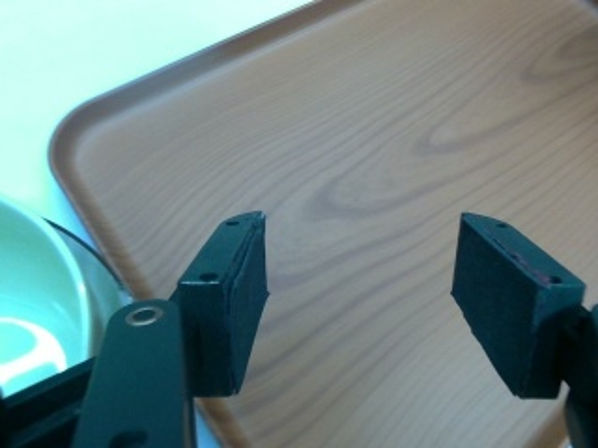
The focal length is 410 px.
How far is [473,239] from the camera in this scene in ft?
0.299

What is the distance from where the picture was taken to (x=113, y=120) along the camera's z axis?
0.227 m

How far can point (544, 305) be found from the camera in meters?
0.069

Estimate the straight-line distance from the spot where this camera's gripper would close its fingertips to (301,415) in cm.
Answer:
9.3

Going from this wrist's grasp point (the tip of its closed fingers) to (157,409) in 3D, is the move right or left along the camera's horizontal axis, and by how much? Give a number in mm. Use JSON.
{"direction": "left", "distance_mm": 34}

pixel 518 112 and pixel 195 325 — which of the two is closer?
pixel 195 325

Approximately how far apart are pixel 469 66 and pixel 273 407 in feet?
0.780

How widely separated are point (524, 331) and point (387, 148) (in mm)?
168

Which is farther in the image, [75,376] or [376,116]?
[376,116]

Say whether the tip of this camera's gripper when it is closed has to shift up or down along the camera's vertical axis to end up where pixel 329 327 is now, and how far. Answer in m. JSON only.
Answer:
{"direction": "down", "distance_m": 0.040}

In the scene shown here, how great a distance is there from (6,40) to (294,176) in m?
0.192

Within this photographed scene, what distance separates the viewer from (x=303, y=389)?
6.82 inches

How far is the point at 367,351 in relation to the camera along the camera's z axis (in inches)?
7.12

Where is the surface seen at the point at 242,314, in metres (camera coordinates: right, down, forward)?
(-0.011, 0.018, 0.083)

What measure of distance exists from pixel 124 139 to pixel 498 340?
207 mm

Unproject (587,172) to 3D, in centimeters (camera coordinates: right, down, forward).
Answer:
(17.2, -3.1, 23.0)

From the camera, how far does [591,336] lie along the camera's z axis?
6.4cm

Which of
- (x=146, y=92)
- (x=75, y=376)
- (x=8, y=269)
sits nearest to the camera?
(x=75, y=376)

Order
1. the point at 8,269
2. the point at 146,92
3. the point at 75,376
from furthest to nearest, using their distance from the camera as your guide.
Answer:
the point at 146,92 → the point at 8,269 → the point at 75,376

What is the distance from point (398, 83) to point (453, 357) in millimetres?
166

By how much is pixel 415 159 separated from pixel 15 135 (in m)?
0.215

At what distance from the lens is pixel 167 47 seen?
25.5 cm

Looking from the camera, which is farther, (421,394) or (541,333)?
(421,394)

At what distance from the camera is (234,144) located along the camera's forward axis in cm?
22.5

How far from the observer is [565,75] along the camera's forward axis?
263 mm

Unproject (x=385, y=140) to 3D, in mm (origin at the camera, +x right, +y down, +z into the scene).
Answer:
(50, -48, 231)

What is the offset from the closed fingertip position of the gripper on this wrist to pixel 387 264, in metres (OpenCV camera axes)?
(0.028, 0.012, 0.087)
